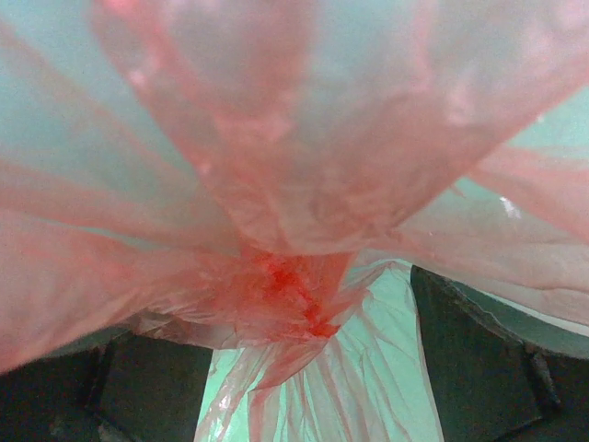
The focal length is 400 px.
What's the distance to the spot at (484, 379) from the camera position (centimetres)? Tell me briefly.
In camera coordinates, the spot at (484, 379) has a depth of 8.1 centimetres.
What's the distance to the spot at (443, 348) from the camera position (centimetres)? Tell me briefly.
In camera coordinates, the spot at (443, 348) has a depth of 11.0 centimetres.
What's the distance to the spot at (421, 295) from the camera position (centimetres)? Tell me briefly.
In camera coordinates, the spot at (421, 295) has a depth of 13.2 centimetres.
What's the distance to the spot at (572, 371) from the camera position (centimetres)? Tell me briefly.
In camera coordinates, the spot at (572, 371) has a depth of 5.2 centimetres.
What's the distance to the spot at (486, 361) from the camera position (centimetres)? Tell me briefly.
In camera coordinates, the spot at (486, 361) has a depth of 8.1 centimetres.
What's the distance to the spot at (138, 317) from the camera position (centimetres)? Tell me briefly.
In camera coordinates, the spot at (138, 317) has a depth of 9.2 centimetres.
